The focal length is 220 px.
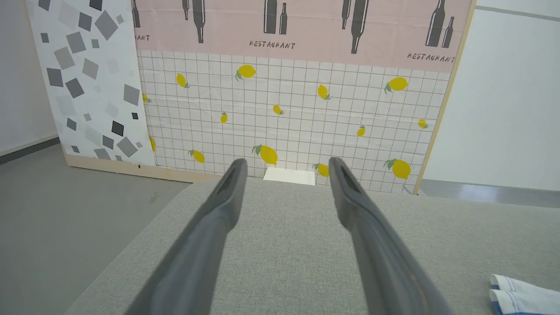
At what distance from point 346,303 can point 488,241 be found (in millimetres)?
270

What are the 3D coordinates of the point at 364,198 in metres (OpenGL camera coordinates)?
(0.036, -0.020, -0.089)

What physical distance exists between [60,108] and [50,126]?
58.1 centimetres

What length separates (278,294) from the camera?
237 millimetres

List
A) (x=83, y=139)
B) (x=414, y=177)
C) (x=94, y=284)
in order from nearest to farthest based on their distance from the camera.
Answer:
(x=94, y=284) → (x=414, y=177) → (x=83, y=139)

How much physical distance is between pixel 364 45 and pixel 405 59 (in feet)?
0.522

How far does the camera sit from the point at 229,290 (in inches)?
9.55

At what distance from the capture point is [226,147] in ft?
3.309

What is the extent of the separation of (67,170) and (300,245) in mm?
1481

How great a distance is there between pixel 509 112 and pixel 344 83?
84.0 centimetres

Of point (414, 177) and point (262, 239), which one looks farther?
point (414, 177)

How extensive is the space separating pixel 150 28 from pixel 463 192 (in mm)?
1617

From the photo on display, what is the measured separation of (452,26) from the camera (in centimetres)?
73.0

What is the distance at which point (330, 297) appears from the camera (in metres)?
0.235

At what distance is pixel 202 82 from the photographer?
910 mm

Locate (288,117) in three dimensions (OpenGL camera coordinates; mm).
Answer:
(48, 137, -921)

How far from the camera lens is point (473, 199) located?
3.321 ft

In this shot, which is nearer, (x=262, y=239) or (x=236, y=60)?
(x=262, y=239)

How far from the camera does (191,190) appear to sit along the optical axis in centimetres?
44.5

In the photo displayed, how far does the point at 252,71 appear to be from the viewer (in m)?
0.868

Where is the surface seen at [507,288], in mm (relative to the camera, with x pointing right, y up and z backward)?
(265, -159, -226)

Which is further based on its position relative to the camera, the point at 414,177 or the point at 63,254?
the point at 414,177

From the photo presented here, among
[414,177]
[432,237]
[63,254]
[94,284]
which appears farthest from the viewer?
[414,177]
